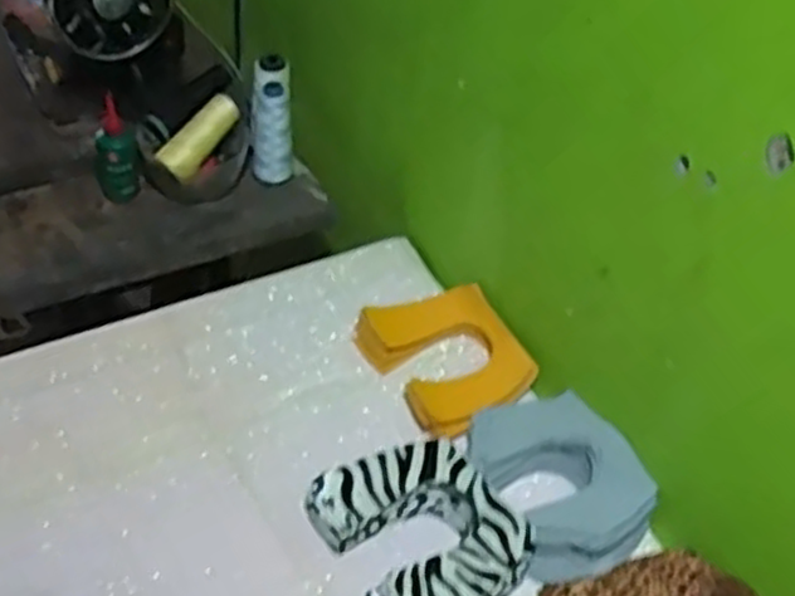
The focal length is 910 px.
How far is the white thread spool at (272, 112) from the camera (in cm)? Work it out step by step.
Endpoints: (270, 54), (272, 185)
Physical size ~ 14.9 cm
Size in the image = sqrt((272 - 270)**2 + (185 - 54)**2) = 131 px
Depth = focal length * physical size / size in the image = 910 * 14.9 / 131 = 103.5 cm
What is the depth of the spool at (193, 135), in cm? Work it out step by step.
Endpoints: (167, 171), (236, 103)
Physical size ~ 10.7 cm
Size in the image = sqrt((236 - 167)**2 + (171 - 103)**2) = 97 px
Depth = focal length * physical size / size in the image = 910 * 10.7 / 97 = 100.4 cm
